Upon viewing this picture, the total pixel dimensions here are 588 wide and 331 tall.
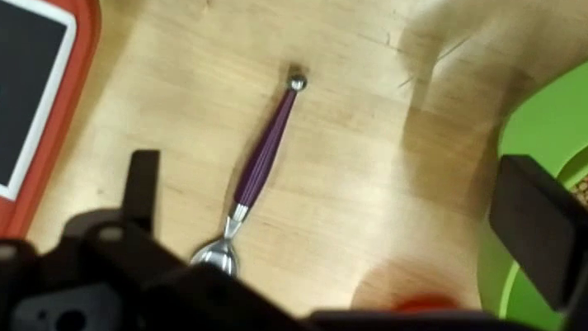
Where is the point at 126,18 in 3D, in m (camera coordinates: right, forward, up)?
(-0.088, 0.306, 0.077)

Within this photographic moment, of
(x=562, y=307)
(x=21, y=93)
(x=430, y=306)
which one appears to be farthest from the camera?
(x=430, y=306)

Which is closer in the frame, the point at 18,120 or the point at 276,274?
the point at 18,120

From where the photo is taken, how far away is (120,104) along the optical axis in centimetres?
32.8

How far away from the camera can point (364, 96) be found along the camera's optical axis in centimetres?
33.8

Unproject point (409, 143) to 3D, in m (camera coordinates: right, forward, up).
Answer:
(0.065, 0.354, 0.013)

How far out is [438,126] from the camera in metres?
0.351

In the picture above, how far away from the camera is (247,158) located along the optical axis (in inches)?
13.79

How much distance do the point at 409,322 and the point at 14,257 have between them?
6.7 cm

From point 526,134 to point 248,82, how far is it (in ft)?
0.470

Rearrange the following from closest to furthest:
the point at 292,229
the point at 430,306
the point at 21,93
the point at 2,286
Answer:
the point at 2,286 < the point at 21,93 < the point at 292,229 < the point at 430,306

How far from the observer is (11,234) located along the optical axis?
26.6 cm

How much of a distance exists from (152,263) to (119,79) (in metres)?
0.237

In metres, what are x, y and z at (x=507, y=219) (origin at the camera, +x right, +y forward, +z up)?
(0.054, 0.164, -0.013)

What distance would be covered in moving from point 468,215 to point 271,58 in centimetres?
15.4

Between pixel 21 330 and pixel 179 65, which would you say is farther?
pixel 179 65

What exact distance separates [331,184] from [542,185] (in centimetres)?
21.7

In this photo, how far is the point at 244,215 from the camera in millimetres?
357

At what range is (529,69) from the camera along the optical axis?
340 millimetres

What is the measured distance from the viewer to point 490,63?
0.336 m

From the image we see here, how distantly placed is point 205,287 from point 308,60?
24.6 centimetres

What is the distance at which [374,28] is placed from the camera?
1.054 ft
